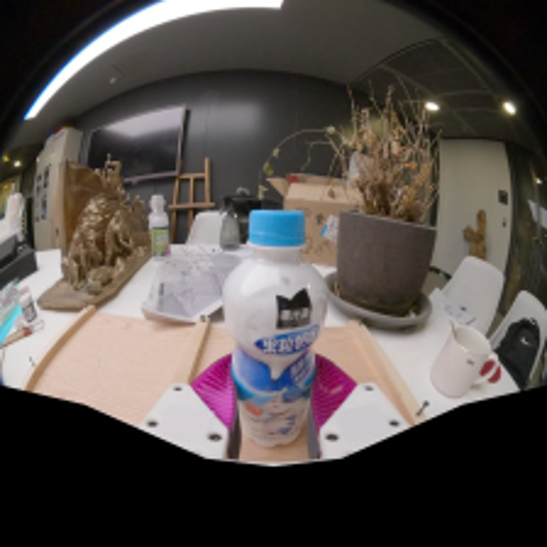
Where along the depth axis is pixel (172, 211), counting from the camera (cm)? Just the number. 217.7
Along the viewing direction, how far away is pixel (333, 98) (cm)? Just the number. 202.4
Given 20 centimeters, is pixel (238, 304) nearer the camera than that? Answer yes or no. yes
